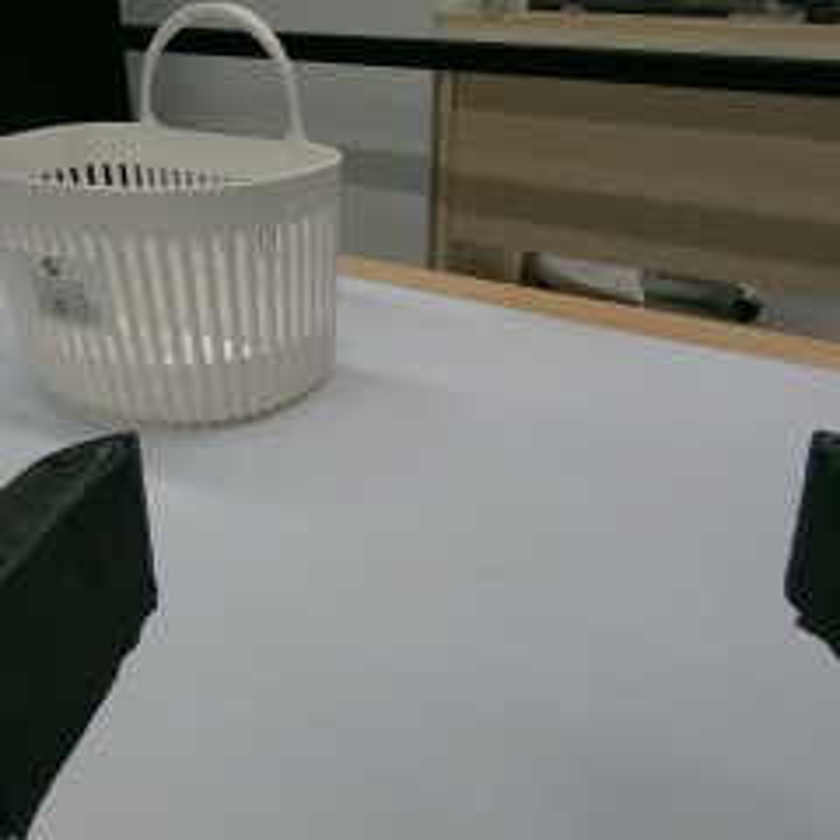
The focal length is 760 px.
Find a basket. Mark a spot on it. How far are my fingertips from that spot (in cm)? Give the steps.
Where the fingertips would meet: at (464, 464), depth ≈ 11.2 cm
Basket: at (162, 225), depth ≈ 26.9 cm
Forward = object depth − fingertip depth = 26.9 − 11.2 = 15.7 cm
Right of the fingertips ≈ -9.4 cm
Down from the fingertips ≈ -7.5 cm
Total distance = √(forward² + right² + down²) = √(15.7² + (-9.4)² + (-7.5)²) = 19.8 cm
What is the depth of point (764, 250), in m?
1.321
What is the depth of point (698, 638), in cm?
22.0
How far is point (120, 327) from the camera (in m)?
0.292
